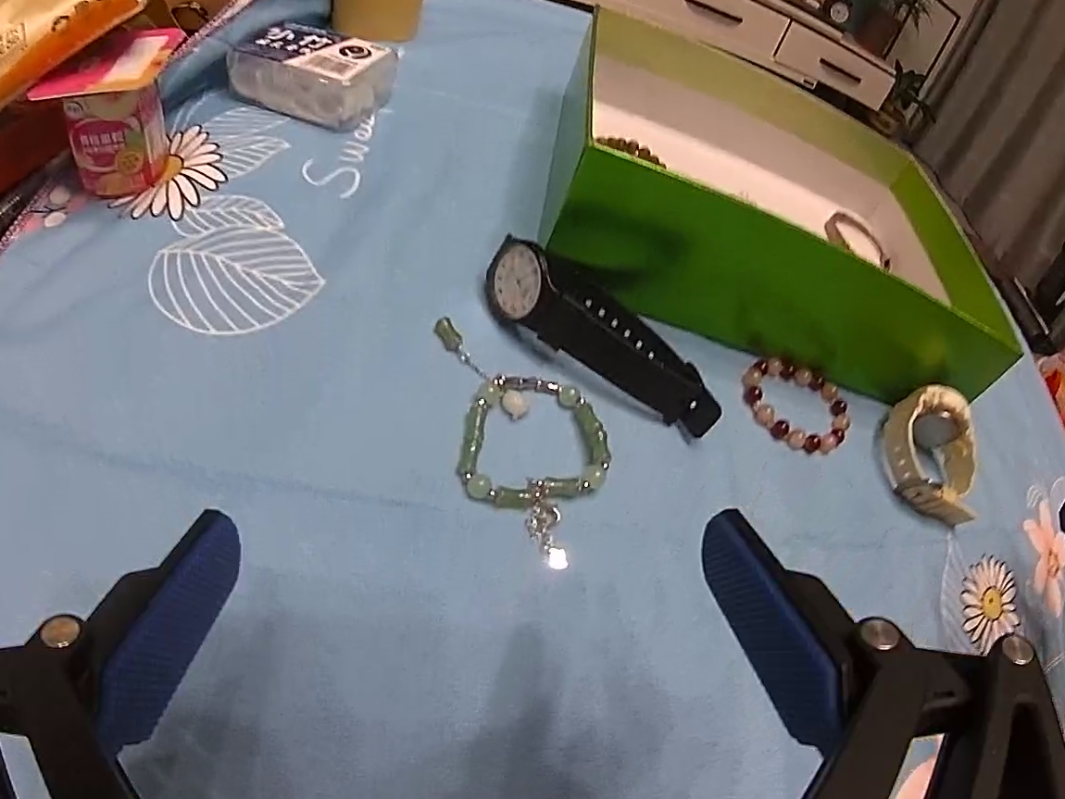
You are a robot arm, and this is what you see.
Q1. How long do you think the black watch at (538, 293) is?
A) 107 mm
B) 163 mm
A1. A) 107 mm

Q2. Say how far the green box at (697, 258) is from the black watch at (538, 293).
A) 69 mm
B) 42 mm
A2. A) 69 mm

Q3. distance camera the green box at (697, 258)
A) 134 mm
B) 217 mm
A3. B) 217 mm

Q4. How far away from the viewer does the black watch at (538, 293) sit?
A) 312 mm
B) 96 mm
C) 142 mm
D) 211 mm
A4. D) 211 mm

